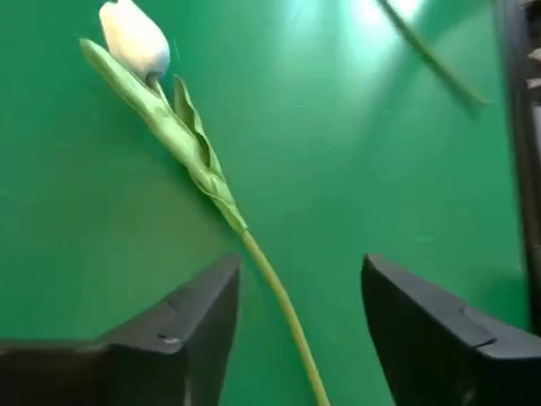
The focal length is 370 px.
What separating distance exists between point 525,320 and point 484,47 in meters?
0.22

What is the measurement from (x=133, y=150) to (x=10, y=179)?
0.06 meters

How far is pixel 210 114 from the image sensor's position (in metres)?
0.22

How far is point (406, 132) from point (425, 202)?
5.1cm

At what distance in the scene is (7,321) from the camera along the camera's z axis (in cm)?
14.6

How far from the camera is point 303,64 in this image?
252 mm

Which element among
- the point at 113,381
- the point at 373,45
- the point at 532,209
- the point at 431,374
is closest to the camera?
the point at 113,381

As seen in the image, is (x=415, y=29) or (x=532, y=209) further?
(x=415, y=29)

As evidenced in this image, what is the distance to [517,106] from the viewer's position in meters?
0.28

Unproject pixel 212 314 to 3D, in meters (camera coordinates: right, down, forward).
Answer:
(-0.012, 0.023, 0.074)

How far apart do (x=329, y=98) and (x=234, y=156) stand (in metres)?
0.08

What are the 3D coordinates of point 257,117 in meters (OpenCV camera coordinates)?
(-0.008, -0.052, 0.223)

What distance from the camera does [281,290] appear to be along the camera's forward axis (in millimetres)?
177

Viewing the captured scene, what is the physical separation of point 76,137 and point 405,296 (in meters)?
0.18

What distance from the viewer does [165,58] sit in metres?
0.20

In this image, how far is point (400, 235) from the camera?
20.6 centimetres

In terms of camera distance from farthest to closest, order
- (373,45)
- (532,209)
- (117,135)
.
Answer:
(373,45)
(532,209)
(117,135)

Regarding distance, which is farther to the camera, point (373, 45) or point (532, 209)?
point (373, 45)

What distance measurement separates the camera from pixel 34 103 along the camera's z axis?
0.20 metres

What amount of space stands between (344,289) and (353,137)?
9.8 cm

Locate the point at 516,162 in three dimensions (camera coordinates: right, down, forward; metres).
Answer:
(0.167, -0.027, 0.253)

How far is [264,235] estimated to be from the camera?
0.619ft

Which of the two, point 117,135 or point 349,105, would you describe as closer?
point 117,135
